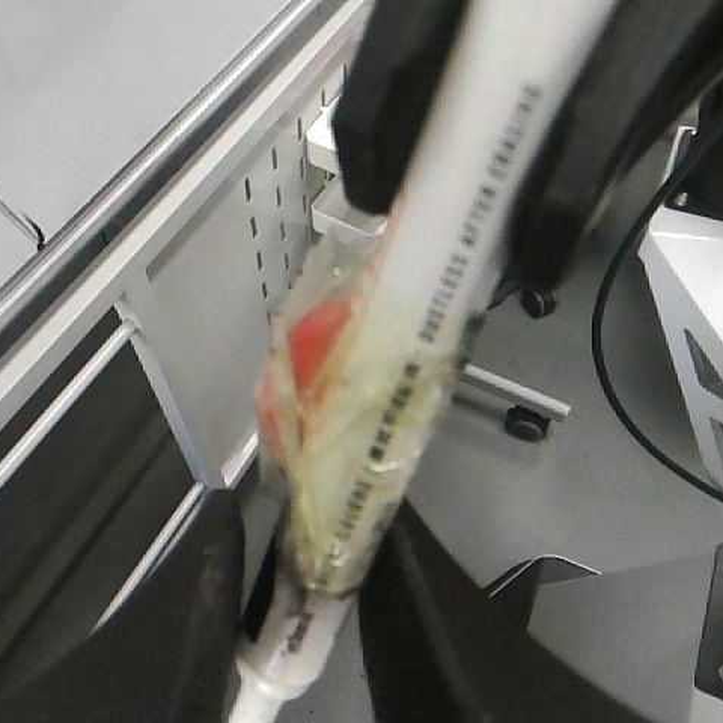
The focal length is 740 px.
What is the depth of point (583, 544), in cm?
115.1
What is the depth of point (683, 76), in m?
0.077
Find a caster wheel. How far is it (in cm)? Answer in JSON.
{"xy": [524, 425], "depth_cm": 122.1}
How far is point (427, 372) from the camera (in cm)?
8.4
